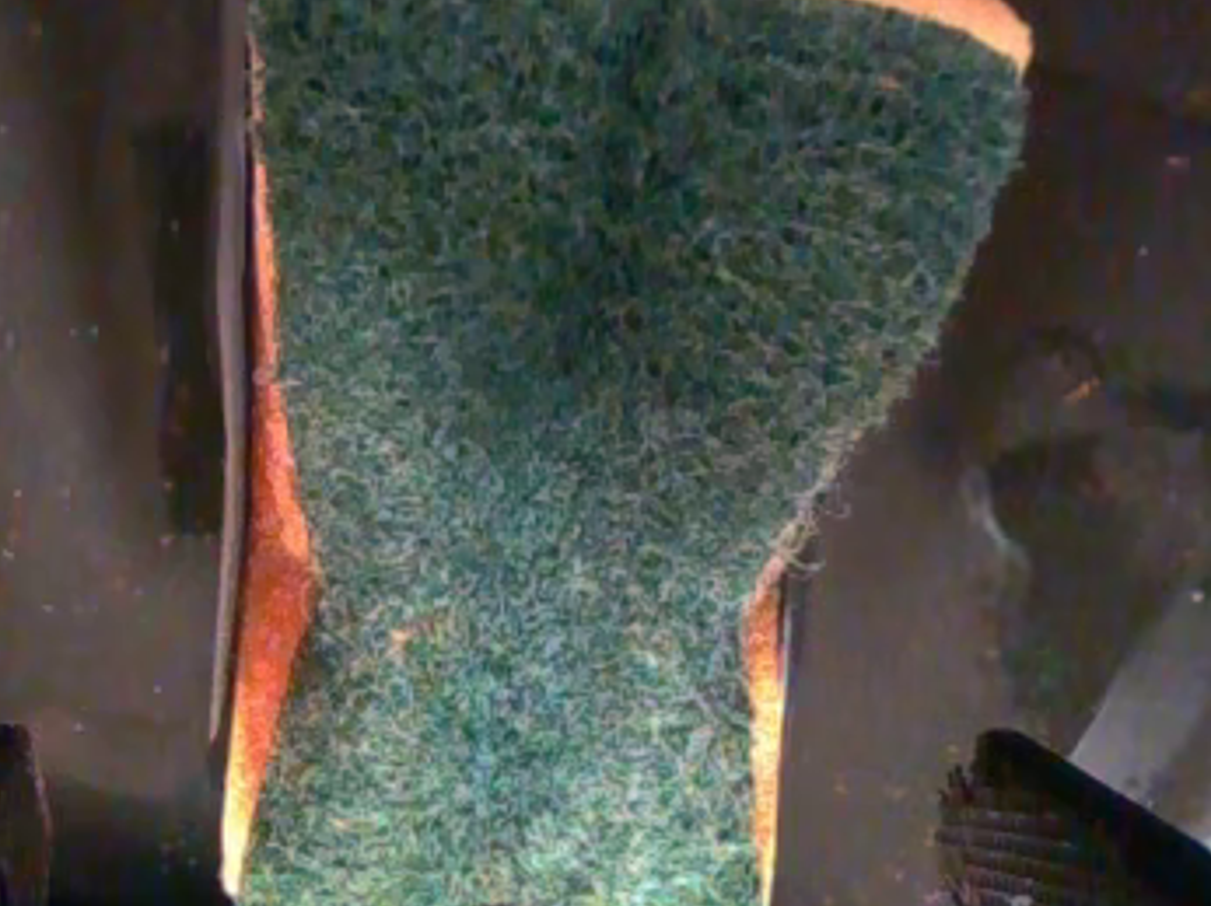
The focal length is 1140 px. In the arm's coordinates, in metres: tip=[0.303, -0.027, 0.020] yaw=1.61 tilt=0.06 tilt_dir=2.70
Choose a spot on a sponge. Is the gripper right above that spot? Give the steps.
Sponge: at (596, 57)
Going straight down, the gripper lands at: (488, 700)
Error right in the picture ≈ 0.007 m
Error up in the picture ≈ 0.059 m
Picture right, in the arm's axes = (cos(yaw), sin(yaw)) = (cos(1.61), sin(1.61)) = (-0.039, 0.999)
Picture up, in the arm's axes = (-sin(yaw), cos(yaw)) = (-0.999, -0.039)
Move = error right × picture right + error up × picture up = 0.007 × (-0.039, 0.999) + 0.059 × (-0.999, -0.039) = (-0.059, 0.005) m
New position = tip + move = (0.303, -0.027) + (-0.059, 0.005) = (0.244, -0.022) m
Length of the move = √((-0.059)² + 0.005²) = 0.059 m
Lined up (within 0.02 m)? 0.059 ≥ 0.02, so no
